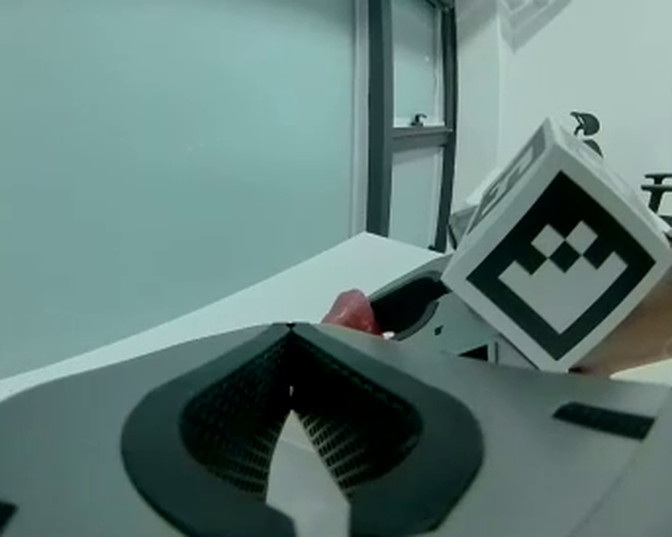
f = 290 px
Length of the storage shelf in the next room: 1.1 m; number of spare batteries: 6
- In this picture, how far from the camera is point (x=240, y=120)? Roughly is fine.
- Maybe 67 cm.
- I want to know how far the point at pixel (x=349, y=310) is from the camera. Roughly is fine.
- The camera is 22 cm from the point at pixel (x=349, y=310).
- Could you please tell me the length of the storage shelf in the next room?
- 1.1 m
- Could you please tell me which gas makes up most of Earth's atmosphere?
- Nitrogen makes up most of Earth's atmosphere.
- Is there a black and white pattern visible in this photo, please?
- Yes, there is a black and white pattern visible.
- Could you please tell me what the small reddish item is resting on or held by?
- It is by the tip of another gripper.
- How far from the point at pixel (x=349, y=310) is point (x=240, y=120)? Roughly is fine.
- approx 66 cm
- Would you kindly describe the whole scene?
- A gripper with dark, textured jaws fills the foreground above a white surface. Another gripper-like device carrying a white cube with black markers is on the right, near a small reddish item. Behind them are a pale, frosted panel, a dark-framed window or door and a white wall.
